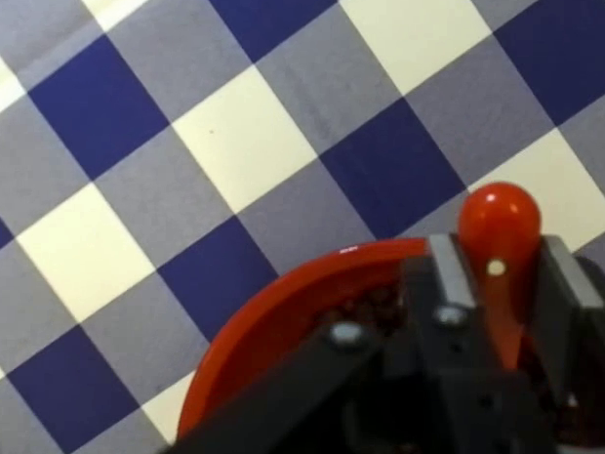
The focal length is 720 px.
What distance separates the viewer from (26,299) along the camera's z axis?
308 millimetres

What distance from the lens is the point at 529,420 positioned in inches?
3.65

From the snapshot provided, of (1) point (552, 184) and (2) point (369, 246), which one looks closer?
(2) point (369, 246)

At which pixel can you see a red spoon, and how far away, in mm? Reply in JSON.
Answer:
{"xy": [499, 220], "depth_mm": 158}

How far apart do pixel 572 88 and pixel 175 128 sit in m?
0.154

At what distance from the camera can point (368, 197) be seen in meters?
0.278

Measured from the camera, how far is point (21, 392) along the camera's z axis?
31.6 cm

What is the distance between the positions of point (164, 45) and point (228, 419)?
0.209 m

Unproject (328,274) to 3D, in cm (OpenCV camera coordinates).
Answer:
(0.8, 1.5, 23.0)

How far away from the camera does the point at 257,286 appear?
291 mm

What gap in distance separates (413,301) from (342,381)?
3.7cm

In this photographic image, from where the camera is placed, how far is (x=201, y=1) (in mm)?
276

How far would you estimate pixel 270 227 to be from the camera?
28.6 cm

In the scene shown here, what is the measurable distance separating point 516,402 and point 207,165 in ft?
0.679

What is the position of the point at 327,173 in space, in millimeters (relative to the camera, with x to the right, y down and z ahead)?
(10, -21, 279)

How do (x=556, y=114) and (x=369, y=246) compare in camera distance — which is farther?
(x=556, y=114)

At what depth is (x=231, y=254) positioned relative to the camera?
291 millimetres
